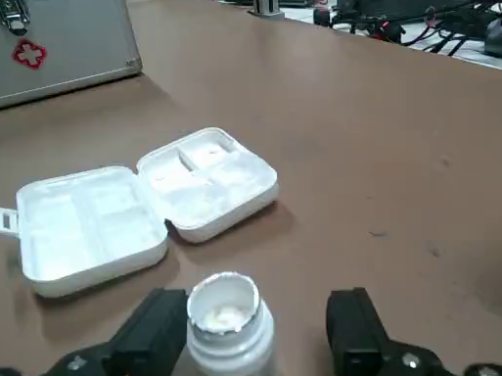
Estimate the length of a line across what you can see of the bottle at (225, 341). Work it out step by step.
Physical size ~ 3.2 cm
Edges: (187, 341), (274, 341)
Size in the image = 274 - 187 = 87 px
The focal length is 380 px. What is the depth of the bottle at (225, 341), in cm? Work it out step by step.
Distance from the camera = focal length * physical size / size in the image = 380 * 3.2 / 87 = 14.0 cm
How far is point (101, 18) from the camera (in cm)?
45.8
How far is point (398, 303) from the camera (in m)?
0.193
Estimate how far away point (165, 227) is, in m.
0.249
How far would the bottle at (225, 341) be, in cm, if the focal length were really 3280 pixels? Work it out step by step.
Distance from the camera = focal length * physical size / size in the image = 3280 * 3.2 / 87 = 120.6 cm
